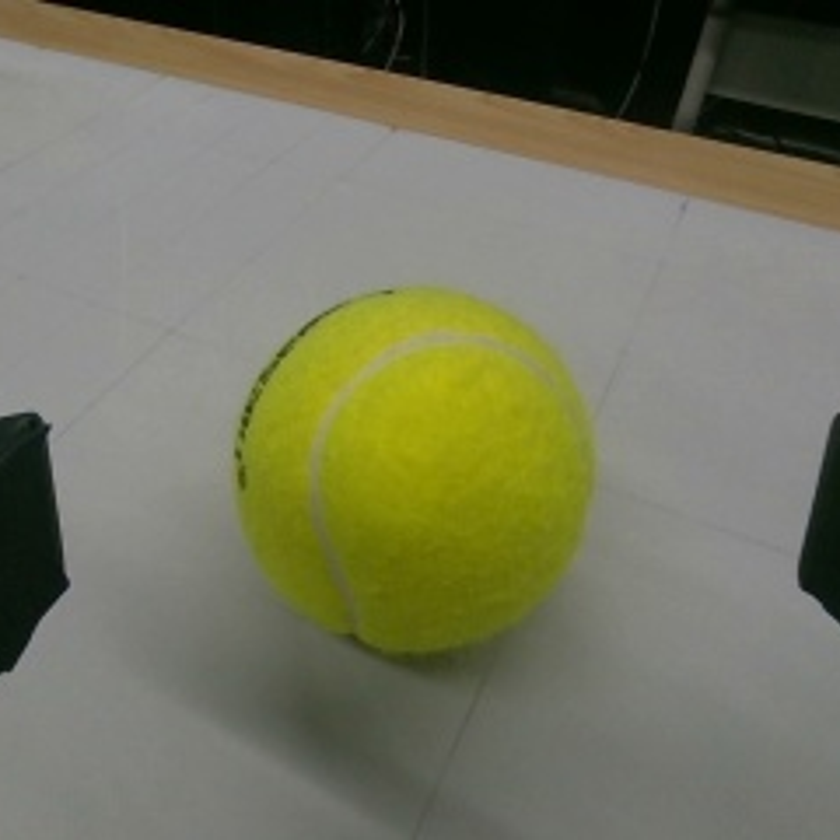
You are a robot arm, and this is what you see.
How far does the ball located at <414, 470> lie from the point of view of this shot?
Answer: 11.1 cm.
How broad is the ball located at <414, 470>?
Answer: 5.9 cm.
